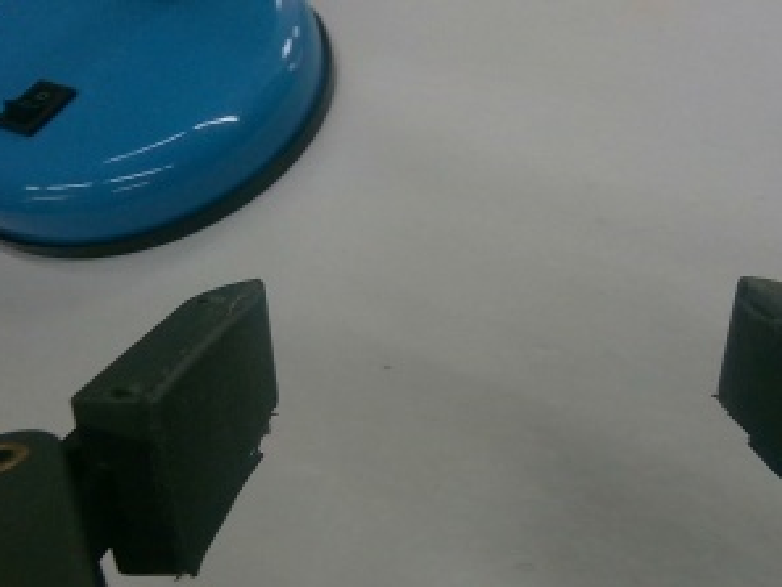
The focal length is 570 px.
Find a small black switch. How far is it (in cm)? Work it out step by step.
Pixel: (32, 109)
Edges: (8, 128), (57, 85)
Size in the image = √((57 - 8)² + (128 - 85)²) = 65 px
Real size ≈ 2.0 cm
Depth = focal length · real size / size in the image = 570 · 2.0 / 65 = 17.5 cm
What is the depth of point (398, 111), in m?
0.201
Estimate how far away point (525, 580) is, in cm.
12.5
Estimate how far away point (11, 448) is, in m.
0.064
